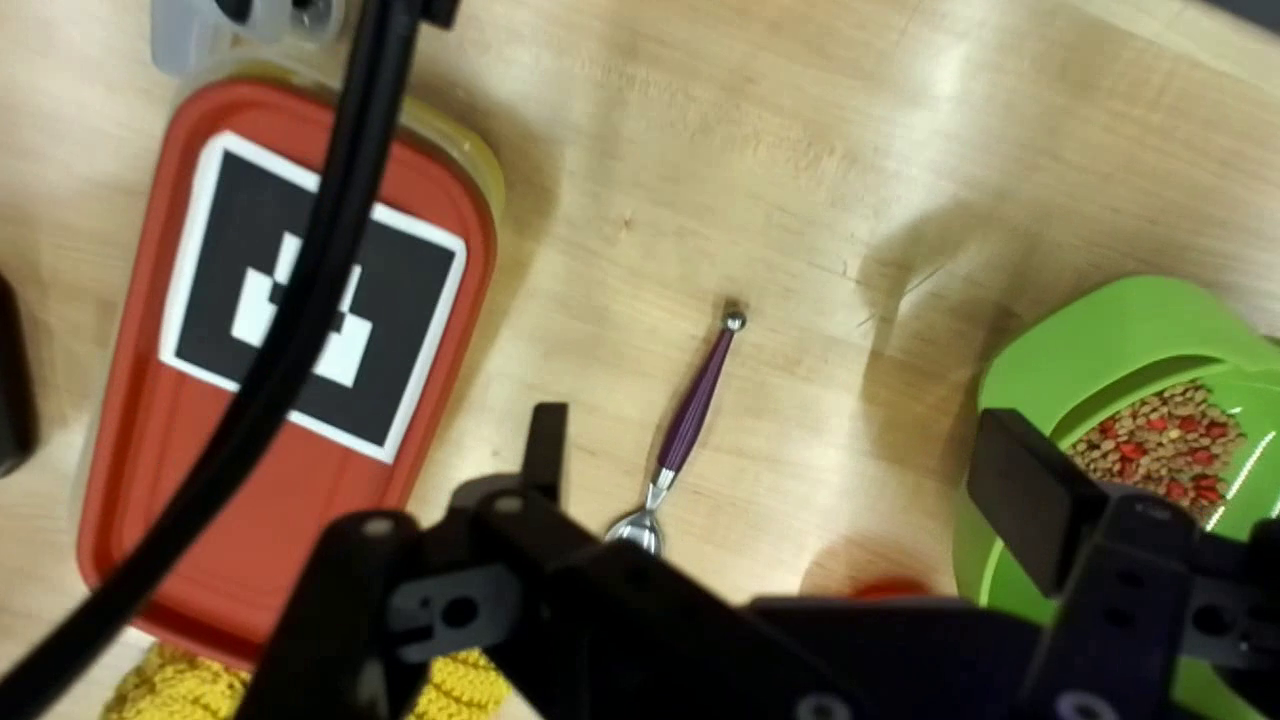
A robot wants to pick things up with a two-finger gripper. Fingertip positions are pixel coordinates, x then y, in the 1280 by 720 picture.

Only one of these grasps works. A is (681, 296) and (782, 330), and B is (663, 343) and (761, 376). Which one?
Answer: B

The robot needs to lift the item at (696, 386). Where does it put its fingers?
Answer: [[661, 389], [728, 414]]

